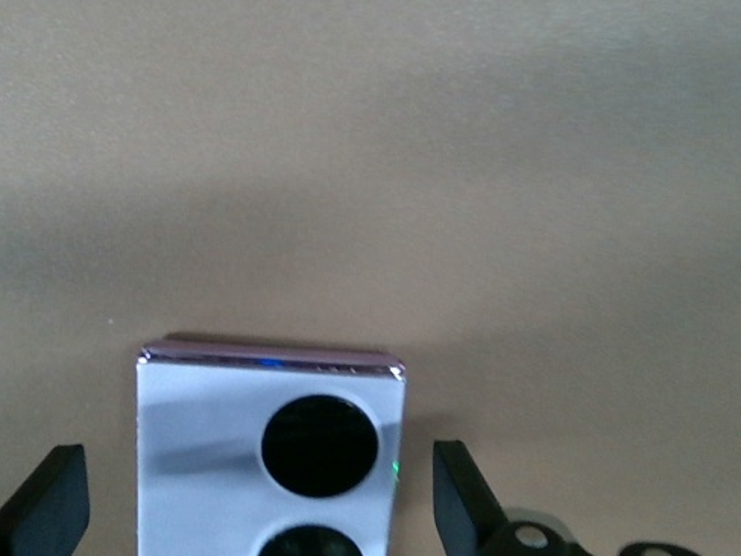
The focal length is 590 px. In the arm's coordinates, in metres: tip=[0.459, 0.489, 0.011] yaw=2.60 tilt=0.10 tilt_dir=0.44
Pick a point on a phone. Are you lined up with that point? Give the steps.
Phone: at (271, 442)
Going straight down, the gripper lands at: (261, 453)
Offset right in the image ≈ 0.004 m
Offset up in the image ≈ 0.006 m
Image right, in the arm's axes = (cos(yaw), sin(yaw)) = (cos(2.60), sin(2.60)) = (-0.857, 0.516)
Image up, in the arm's axes = (-sin(yaw), cos(yaw)) = (-0.516, -0.857)
Move = offset right * image right + offset up * image up = 0.004 * (-0.857, 0.516) + 0.006 * (-0.516, -0.857) = (-0.007, -0.003) m
New position = tip + move = (0.459, 0.489) + (-0.007, -0.003) = (0.452, 0.486) m
Length of the move = sqrt((-0.007)^2 + (-0.003)^2) = 0.008 m
Lined up (within 0.02 m)? 0.008 < 0.02, so yes
